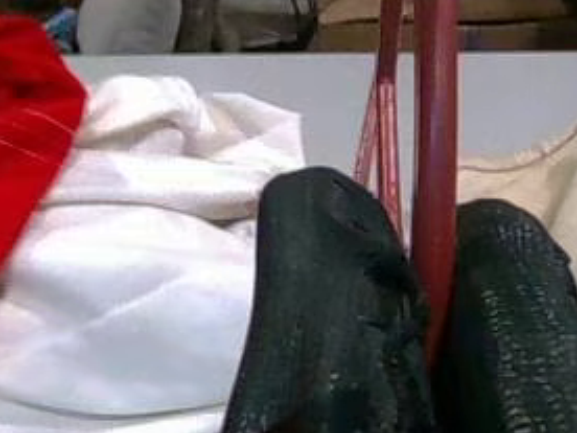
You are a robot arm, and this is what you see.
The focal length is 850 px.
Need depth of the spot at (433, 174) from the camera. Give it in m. 0.075 m from the camera.
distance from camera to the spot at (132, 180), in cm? Somewhere near 35.0 cm.
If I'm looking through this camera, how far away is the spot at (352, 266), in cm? 7.1 cm.
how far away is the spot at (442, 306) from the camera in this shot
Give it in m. 0.075 m.
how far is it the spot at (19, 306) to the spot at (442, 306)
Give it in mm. roughly 234 mm
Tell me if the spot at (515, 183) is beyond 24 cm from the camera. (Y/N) Y
